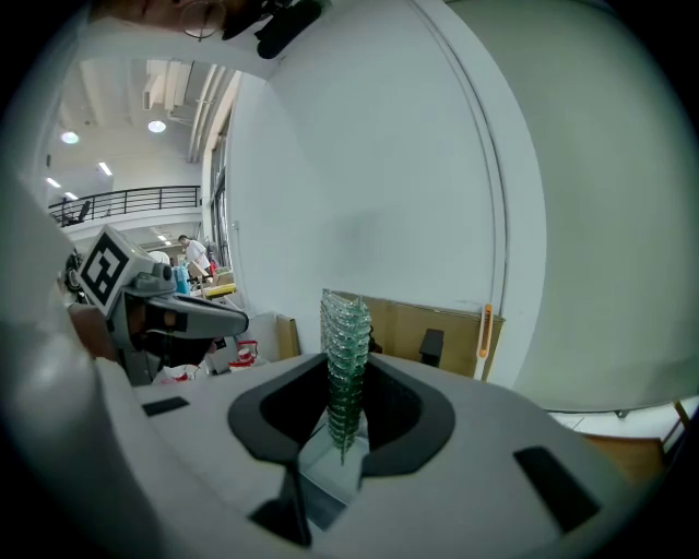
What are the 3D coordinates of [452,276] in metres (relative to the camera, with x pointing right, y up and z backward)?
(0.278, -0.005, -0.400)

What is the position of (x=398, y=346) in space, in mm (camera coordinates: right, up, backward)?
(162, -236, -505)

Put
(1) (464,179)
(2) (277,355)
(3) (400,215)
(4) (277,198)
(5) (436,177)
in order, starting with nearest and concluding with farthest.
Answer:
(1) (464,179), (5) (436,177), (3) (400,215), (4) (277,198), (2) (277,355)

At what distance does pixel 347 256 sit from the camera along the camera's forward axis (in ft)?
2.032

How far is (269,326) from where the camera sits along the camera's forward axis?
3.441ft

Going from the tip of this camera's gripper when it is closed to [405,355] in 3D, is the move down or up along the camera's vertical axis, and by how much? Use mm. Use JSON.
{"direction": "down", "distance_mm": 209}

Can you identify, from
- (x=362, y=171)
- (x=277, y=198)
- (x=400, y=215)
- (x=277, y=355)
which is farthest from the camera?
(x=277, y=355)

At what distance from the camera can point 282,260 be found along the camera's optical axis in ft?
3.087

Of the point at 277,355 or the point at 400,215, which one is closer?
the point at 400,215

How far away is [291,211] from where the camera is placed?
0.817 m

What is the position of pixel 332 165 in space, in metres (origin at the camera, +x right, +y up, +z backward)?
(-0.066, 0.445, -0.598)

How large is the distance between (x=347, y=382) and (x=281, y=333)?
3.656ft

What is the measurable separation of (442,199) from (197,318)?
1.741 ft

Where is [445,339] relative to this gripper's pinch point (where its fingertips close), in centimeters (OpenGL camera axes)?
(27.3, -12.5, -29.6)

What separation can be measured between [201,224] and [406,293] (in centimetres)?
566.7

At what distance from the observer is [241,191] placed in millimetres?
1311

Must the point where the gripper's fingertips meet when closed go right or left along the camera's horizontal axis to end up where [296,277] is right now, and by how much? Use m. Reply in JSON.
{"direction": "left", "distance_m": 0.276}

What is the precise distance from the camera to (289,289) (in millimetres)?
933

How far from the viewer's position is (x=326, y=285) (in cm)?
72.2

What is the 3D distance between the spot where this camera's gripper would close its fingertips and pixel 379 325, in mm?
470

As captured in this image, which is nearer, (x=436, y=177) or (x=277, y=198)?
(x=436, y=177)

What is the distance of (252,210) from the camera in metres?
1.157

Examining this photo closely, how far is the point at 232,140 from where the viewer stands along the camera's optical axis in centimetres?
152.5

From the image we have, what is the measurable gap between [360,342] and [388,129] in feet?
2.082

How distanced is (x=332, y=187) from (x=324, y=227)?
168 millimetres

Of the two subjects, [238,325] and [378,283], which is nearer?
[238,325]

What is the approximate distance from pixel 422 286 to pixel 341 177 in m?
0.492
